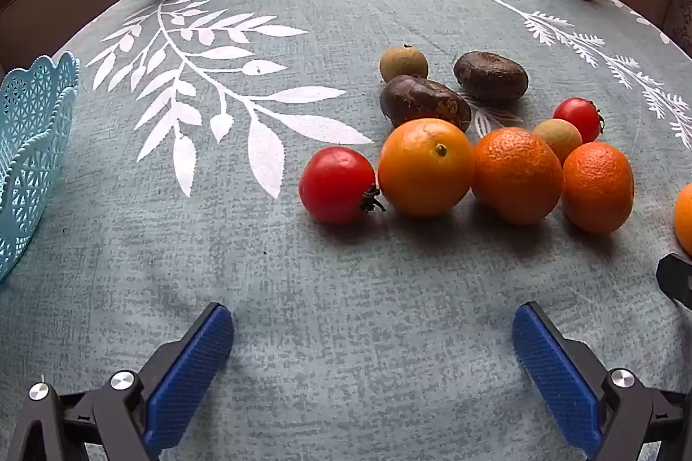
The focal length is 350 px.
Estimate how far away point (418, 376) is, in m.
0.101
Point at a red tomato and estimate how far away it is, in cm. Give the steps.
Pixel: (338, 189)
Edges: (327, 147), (347, 223)
Size in the image = √((347 - 327)² + (223 - 147)²) = 79 px
Physical size ≈ 2.9 cm
Distance = focal length × physical size / size in the image = 350 × 2.9 / 79 = 12.8 cm
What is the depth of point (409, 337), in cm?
10.9
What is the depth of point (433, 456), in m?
0.088
